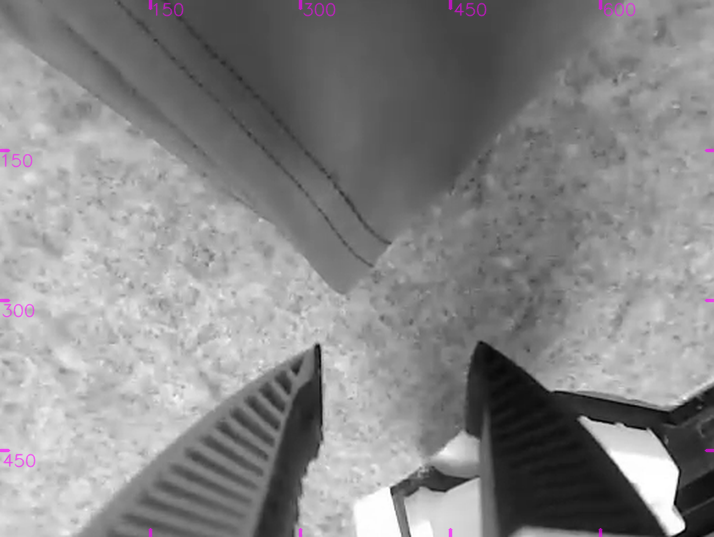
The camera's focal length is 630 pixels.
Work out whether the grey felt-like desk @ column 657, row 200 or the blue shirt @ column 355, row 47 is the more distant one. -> The farther one is the grey felt-like desk.
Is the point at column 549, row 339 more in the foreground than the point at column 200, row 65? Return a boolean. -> False
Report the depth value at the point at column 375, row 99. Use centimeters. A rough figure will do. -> Looks like 14 cm.
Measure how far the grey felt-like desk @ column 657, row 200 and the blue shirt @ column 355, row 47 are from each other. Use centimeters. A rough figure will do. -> Around 10 cm, point to point.
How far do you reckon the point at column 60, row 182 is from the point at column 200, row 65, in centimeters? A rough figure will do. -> Around 4 cm, point to point.
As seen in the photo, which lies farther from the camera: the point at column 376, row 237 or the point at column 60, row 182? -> Looks like the point at column 376, row 237.
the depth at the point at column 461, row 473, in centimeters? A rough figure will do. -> Its depth is about 22 cm.
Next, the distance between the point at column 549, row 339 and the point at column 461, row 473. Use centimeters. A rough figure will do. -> Best guess: 6 cm.
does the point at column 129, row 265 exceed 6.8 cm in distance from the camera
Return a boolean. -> True
